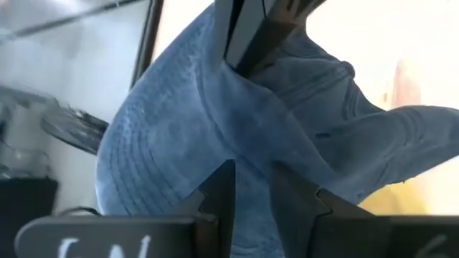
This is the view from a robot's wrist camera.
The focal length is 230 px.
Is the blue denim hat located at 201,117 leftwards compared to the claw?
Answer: Yes.
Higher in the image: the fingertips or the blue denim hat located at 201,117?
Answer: In the image, the blue denim hat located at 201,117 appears higher than the fingertips.
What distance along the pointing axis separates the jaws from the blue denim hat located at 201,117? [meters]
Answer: About 0.009 m along the axis.
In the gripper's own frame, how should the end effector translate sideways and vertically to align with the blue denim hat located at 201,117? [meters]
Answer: It's 0.024 m to the left and 0.024 m up in the gripper's frame.
